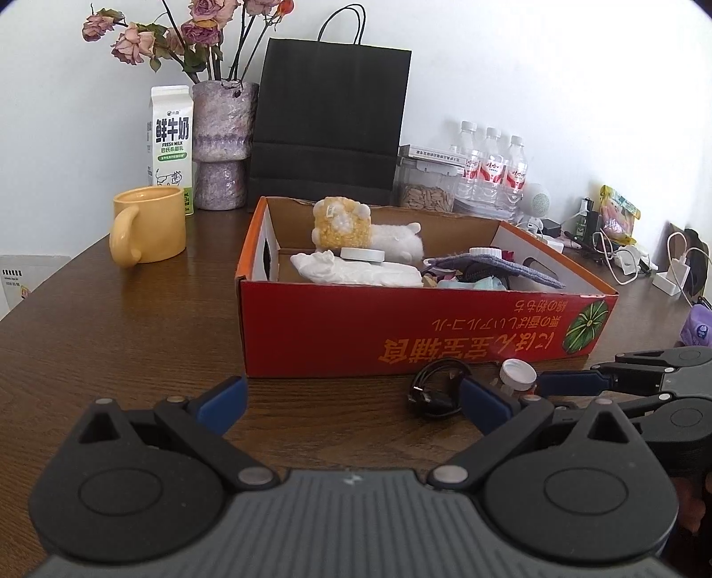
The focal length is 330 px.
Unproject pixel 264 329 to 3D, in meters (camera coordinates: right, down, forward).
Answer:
(-0.051, 0.018, 0.185)

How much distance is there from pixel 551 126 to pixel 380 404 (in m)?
0.79

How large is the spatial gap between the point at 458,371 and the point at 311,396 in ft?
0.34

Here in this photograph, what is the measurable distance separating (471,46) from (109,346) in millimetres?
795

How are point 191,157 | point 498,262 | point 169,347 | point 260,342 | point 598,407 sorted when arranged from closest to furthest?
1. point 598,407
2. point 260,342
3. point 169,347
4. point 498,262
5. point 191,157

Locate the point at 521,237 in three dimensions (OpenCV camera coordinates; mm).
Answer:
(218, -78, 390)

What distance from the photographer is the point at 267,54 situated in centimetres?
44.1

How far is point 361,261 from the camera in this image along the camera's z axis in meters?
0.29

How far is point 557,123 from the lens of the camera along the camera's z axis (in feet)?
2.02

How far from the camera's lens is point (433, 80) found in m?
0.57

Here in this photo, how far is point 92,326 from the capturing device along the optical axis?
220mm

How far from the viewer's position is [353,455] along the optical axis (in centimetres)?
16.4

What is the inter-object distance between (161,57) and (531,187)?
0.79m

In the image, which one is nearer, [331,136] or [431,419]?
[431,419]

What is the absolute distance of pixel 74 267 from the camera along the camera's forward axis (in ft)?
0.99

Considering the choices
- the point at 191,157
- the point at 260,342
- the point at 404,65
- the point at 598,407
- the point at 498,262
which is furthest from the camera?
the point at 191,157

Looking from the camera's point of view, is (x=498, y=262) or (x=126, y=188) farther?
(x=126, y=188)

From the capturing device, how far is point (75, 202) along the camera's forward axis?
23.12 inches

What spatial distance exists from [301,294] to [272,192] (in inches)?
16.97

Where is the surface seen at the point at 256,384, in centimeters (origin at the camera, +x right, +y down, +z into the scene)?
(-6.2, 5.6, 20.1)

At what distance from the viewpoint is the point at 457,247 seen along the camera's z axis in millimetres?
439

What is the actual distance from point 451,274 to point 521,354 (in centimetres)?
10.5

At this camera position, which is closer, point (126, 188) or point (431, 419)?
point (431, 419)
